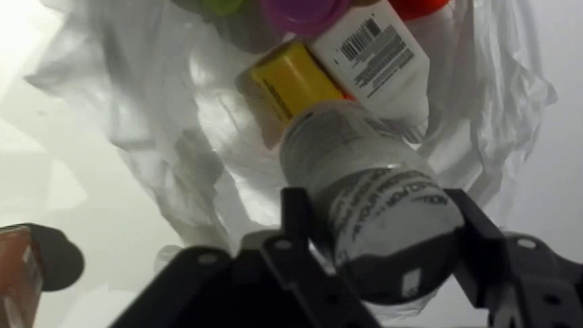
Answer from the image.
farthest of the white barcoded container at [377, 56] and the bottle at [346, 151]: the white barcoded container
